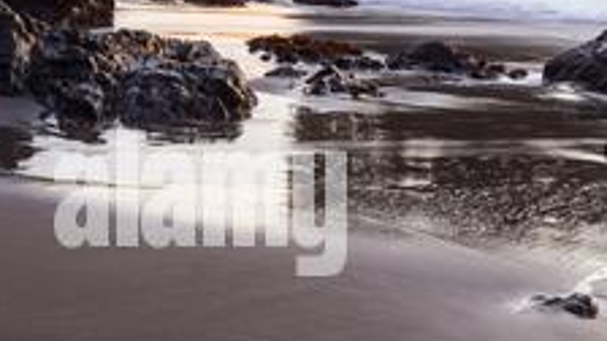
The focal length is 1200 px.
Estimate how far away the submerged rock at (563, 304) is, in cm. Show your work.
Opposite edges: (534, 296), (598, 312)
True size ≈ 22.0 cm
Size in pixels = √((598 - 534)² + (312 - 296)²) = 66 px
Distance from the camera = focal length × true size / size in pixels = 1200 × 22.0 / 66 = 400.0 cm
